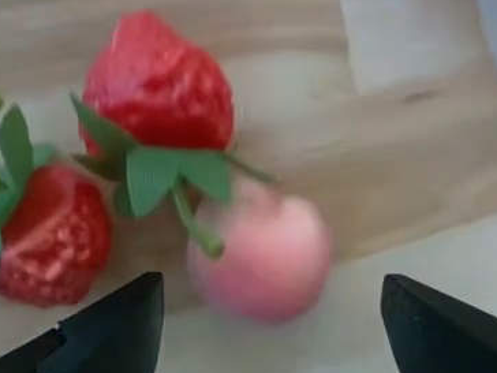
(1) Suppose the fingers open to 1 cm. Is the red strawberry at (156, 82) narrow enough to slip between them? True or false?
Solution: False.
(2) Looking through the camera, how would the red strawberry at (156, 82) have to move, left/right, up/down and forward/back, to end up at the pink fruit at (262, 283)? Measure in cm.
Solution: 2.1 right, 3.9 down, 2.2 forward
